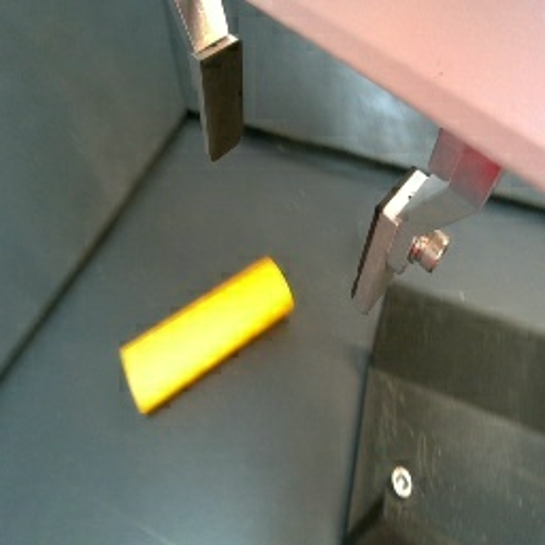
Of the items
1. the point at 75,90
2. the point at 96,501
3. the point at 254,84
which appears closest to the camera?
the point at 96,501

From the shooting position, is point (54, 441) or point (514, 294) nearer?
point (54, 441)

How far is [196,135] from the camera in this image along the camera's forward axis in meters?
0.321

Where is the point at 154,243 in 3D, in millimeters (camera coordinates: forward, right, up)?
(255, -86, 18)

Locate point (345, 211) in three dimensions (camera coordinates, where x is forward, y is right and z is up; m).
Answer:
(0.271, 0.065, 0.038)

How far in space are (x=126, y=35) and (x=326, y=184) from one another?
0.200 meters

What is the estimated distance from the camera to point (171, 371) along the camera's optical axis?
185 mm

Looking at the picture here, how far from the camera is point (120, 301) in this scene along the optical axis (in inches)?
9.06

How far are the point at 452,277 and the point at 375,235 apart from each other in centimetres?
15.8

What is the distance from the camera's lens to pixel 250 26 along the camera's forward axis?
306 mm

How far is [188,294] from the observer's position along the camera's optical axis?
0.233 m

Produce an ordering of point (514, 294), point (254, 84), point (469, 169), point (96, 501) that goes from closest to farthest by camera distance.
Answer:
point (469, 169) → point (96, 501) → point (514, 294) → point (254, 84)

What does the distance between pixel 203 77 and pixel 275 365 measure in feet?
0.426

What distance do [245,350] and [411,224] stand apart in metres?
0.133

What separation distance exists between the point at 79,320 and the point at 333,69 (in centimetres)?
25.2

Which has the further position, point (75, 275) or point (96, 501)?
point (75, 275)

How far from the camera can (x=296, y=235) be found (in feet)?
0.848

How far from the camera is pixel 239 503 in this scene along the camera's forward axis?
17.0cm

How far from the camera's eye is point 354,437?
185 millimetres

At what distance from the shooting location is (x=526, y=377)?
17.6 cm

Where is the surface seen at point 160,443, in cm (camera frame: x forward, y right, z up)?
(18.4, -5.8, -7.0)

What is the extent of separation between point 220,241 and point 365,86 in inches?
6.32

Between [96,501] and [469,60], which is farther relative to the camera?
[96,501]
